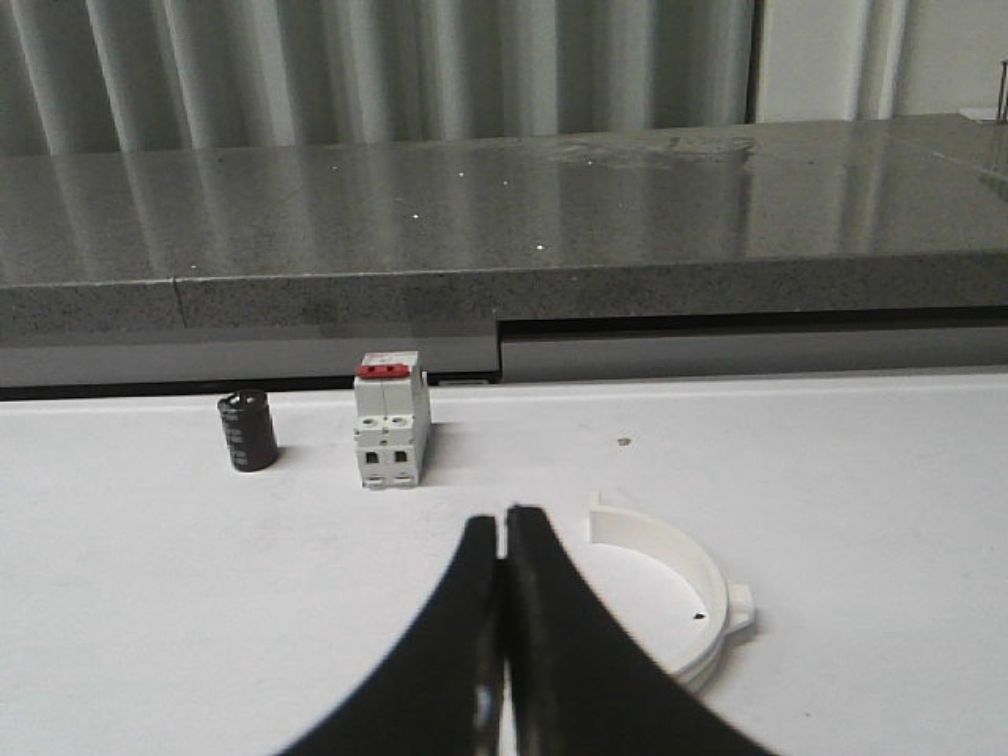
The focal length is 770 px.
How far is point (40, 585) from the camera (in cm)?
41.2
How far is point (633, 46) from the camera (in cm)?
101.5
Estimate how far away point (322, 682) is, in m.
0.343
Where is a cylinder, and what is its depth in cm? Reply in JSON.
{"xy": [243, 410], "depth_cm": 48.5}
